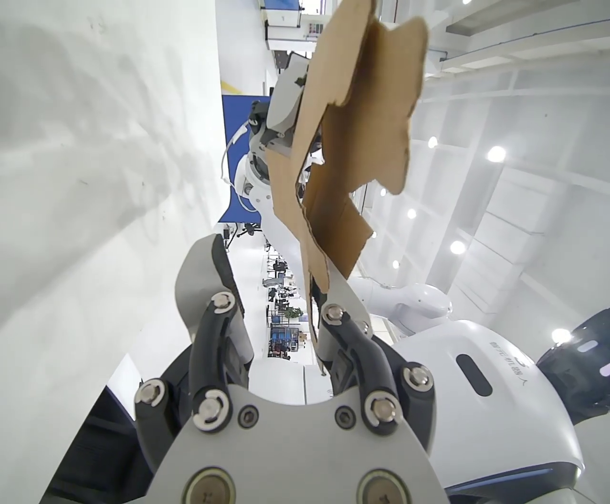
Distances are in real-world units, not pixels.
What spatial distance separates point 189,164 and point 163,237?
0.144 metres

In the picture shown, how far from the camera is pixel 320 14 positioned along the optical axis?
17.727 feet

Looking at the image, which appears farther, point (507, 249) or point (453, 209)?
point (453, 209)

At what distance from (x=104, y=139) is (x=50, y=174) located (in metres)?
0.068

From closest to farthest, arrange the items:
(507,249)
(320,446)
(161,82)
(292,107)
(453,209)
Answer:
(320,446), (292,107), (161,82), (507,249), (453,209)

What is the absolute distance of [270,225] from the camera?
394 millimetres

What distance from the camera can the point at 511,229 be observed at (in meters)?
3.994

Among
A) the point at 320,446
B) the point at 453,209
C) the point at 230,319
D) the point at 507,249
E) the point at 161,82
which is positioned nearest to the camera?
the point at 320,446

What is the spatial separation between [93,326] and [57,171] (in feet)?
0.399

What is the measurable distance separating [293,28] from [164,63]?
7407 mm

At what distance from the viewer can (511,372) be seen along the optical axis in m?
0.320

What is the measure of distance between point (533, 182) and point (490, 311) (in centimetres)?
242.9

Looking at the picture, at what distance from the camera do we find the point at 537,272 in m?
3.704

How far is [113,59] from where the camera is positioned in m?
0.188

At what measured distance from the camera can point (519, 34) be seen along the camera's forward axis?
3.397 m

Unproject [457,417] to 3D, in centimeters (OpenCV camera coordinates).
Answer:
(21.6, 23.2, 30.4)

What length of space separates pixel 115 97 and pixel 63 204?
119 millimetres

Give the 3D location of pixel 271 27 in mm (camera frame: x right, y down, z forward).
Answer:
(-821, -5512, 5406)

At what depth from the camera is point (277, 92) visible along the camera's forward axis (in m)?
0.201

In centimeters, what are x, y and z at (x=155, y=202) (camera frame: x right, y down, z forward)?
(-18.3, -6.1, 27.1)

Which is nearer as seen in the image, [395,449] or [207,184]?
[395,449]

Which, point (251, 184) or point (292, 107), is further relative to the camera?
point (251, 184)

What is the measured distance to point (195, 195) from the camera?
15.50 inches
